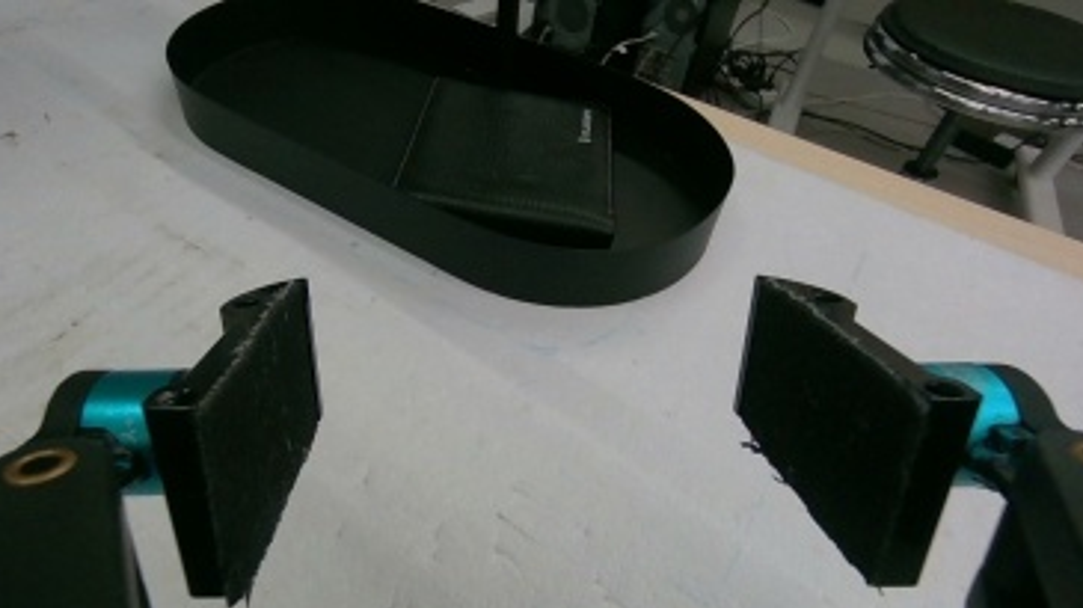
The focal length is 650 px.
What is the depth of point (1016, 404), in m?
0.079
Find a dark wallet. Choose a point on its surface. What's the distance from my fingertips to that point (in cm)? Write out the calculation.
Where the fingertips would meet: at (527, 393), depth: about 11.2 cm
Dark wallet: at (511, 149), depth: about 30.5 cm
Ahead = object depth - fingertip depth = 30.5 - 11.2 = 19.3 cm
Right of the fingertips: about 0.8 cm
Down from the fingertips: about -10.4 cm
Distance = sqrt(ahead^2 + right^2 + down^2) = sqrt(19.3^2 + 0.8^2 + (-10.4)^2) = 21.9 cm
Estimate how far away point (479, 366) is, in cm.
23.7
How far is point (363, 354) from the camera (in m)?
0.236
